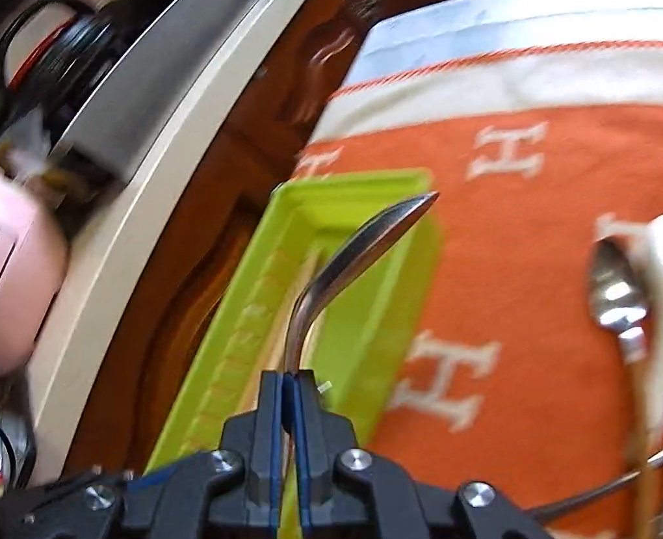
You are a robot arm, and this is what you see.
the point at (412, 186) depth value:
21.0cm.
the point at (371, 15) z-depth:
61.8cm.
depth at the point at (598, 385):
14.3cm.
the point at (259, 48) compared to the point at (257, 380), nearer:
The point at (257, 380).
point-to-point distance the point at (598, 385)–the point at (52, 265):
48.0cm.
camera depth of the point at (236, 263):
44.1cm.
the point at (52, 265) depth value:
35.9cm.
